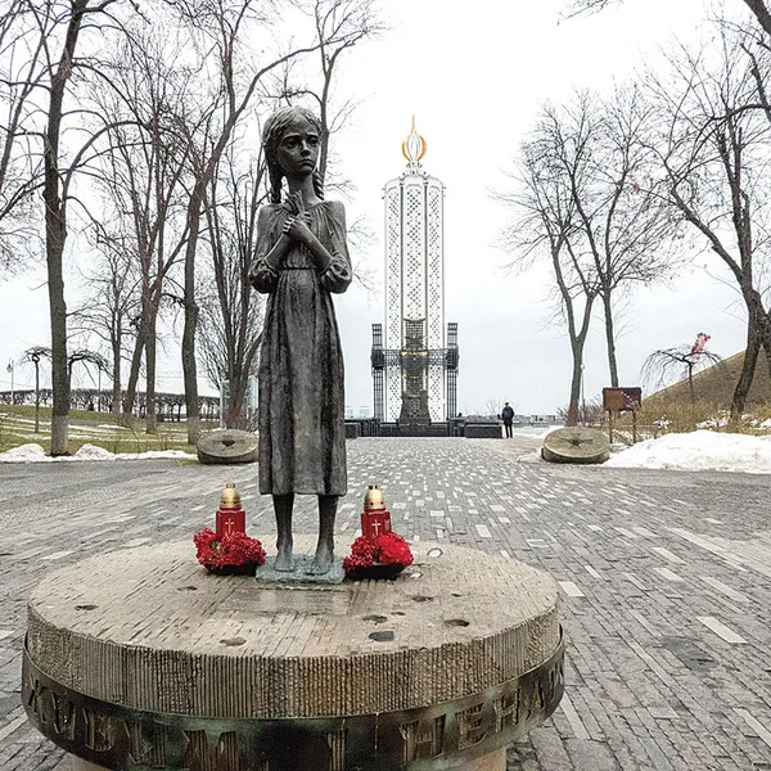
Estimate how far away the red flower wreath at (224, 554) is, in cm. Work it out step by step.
Opposite edges: (194, 546), (265, 554)
Real span ≈ 31.2 cm
Span in pixels = sqrt((265 - 194)^2 + (554 - 546)^2) = 71 px
Focal length ≈ 720 px
Distance = focal length * real span / span in pixels = 720 * 31.2 / 71 = 316.4 cm
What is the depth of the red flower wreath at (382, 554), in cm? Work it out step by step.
Opposite edges: (343, 559), (412, 552)
Real span ≈ 29.2 cm
Span in pixels = sqrt((412 - 343)^2 + (559 - 552)^2) = 69 px
Distance = focal length * real span / span in pixels = 720 * 29.2 / 69 = 304.7 cm
